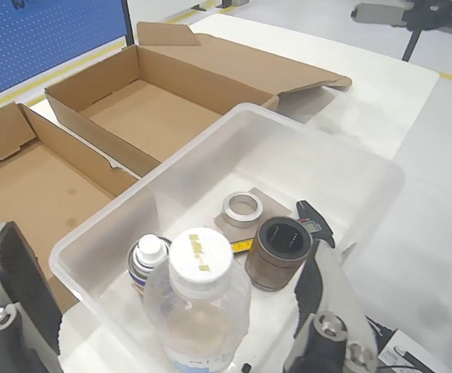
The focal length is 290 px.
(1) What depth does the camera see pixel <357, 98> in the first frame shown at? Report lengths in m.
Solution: 0.602
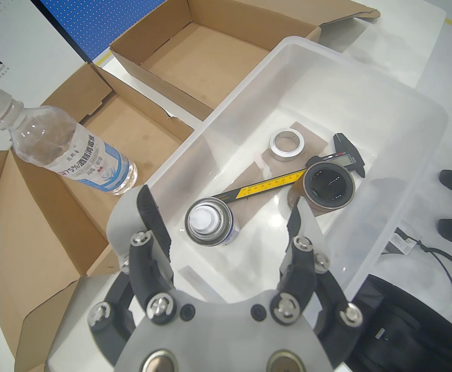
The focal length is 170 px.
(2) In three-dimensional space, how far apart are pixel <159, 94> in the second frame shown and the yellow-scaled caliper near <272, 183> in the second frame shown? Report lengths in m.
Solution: 0.286
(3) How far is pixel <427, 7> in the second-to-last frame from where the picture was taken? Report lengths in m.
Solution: 0.328
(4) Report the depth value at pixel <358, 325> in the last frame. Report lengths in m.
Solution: 0.060
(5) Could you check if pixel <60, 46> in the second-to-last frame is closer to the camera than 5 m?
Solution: yep
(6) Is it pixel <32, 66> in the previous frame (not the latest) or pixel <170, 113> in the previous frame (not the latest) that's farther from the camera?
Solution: pixel <32, 66> in the previous frame (not the latest)
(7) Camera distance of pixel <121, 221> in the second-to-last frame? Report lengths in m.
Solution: 0.268
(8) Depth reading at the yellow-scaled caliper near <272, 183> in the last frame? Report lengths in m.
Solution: 0.237
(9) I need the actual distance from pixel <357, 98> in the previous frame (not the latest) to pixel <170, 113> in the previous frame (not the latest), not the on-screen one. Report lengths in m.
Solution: 0.346
